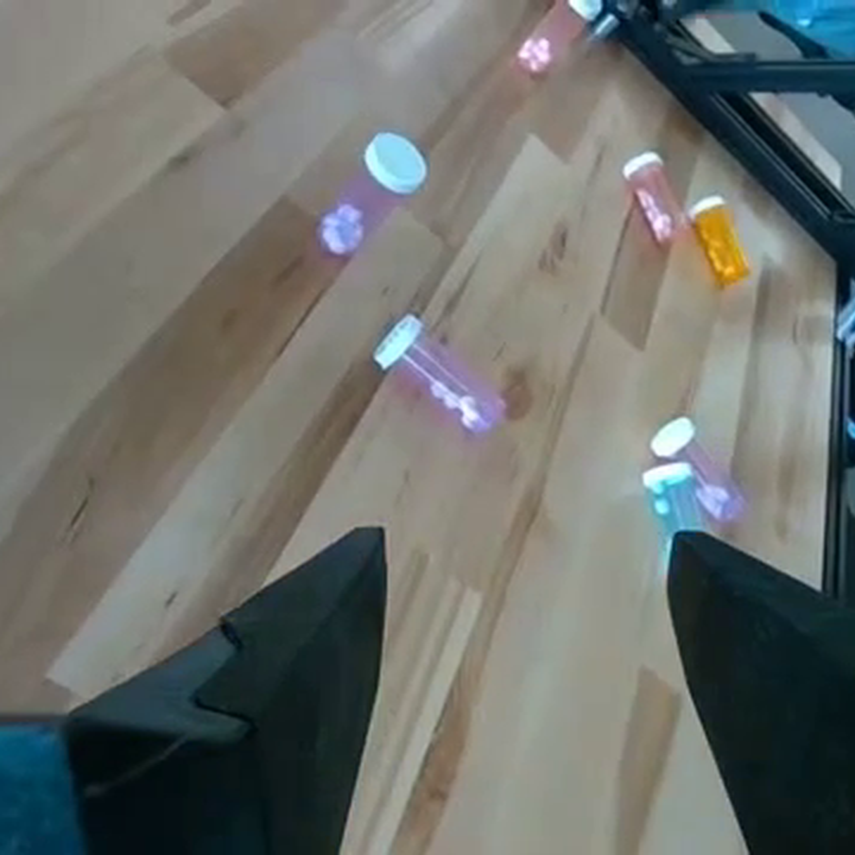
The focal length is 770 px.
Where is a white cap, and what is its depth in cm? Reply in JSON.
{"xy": [402, 336], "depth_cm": 34.3}
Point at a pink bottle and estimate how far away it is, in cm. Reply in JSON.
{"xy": [464, 395], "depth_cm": 37.0}
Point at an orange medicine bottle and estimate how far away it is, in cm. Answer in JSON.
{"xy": [713, 224], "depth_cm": 56.7}
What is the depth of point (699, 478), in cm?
45.4
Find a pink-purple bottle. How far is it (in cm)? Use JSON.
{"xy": [675, 447], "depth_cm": 44.3}
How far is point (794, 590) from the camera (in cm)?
8.6
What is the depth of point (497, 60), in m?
0.52
